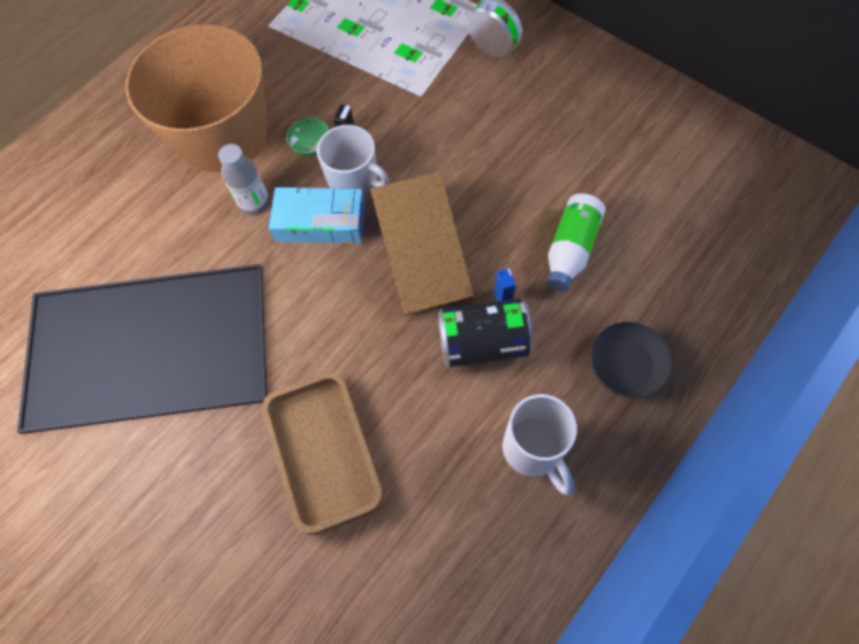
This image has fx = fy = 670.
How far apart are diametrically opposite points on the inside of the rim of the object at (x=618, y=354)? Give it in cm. 9.8 centimetres
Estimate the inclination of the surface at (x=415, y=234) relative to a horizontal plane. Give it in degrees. 21 degrees
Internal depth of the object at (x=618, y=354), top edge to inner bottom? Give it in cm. 2.4 centimetres
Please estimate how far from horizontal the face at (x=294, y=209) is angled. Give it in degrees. 0 degrees
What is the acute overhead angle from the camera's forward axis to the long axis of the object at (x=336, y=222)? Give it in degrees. 83 degrees
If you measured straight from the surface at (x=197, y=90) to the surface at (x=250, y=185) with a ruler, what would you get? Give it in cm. 23.0 centimetres
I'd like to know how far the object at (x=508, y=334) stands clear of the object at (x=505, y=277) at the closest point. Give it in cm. 0.7 centimetres
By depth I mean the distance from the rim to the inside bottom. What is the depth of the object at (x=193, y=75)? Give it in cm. 12.5 centimetres
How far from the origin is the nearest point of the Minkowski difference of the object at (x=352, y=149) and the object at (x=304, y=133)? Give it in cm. 2.5 centimetres
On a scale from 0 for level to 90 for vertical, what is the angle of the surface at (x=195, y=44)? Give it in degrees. 80 degrees
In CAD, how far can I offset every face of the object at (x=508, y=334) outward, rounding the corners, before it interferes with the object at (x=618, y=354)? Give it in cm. 7.3 centimetres
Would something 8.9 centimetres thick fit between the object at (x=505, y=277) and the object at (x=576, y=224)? no
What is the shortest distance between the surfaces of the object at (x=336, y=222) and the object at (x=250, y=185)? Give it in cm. 1.7 centimetres
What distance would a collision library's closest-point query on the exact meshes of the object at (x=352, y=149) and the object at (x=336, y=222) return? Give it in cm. 0.7 centimetres
